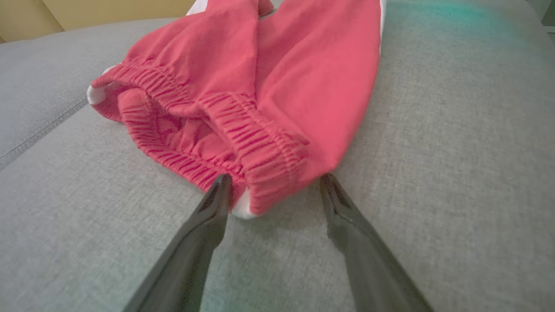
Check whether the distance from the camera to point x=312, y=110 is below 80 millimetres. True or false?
False
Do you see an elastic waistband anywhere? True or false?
True
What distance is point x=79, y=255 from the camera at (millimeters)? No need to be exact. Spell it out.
One hundred one millimetres
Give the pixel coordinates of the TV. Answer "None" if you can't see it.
None
